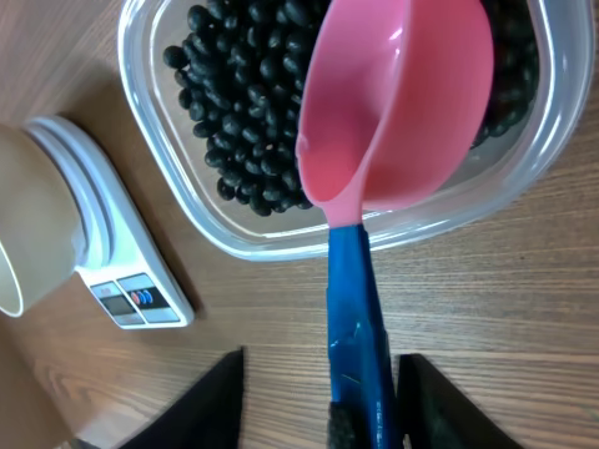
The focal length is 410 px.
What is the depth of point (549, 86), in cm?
8.9
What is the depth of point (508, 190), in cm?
10.3
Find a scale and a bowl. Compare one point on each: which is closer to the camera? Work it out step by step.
Scale: at (121, 267), depth ≈ 37.0 cm
Bowl: at (501, 167), depth ≈ 10.4 cm
Compare the depths: 10.4 < 37.0
Answer: bowl
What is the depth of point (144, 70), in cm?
16.9
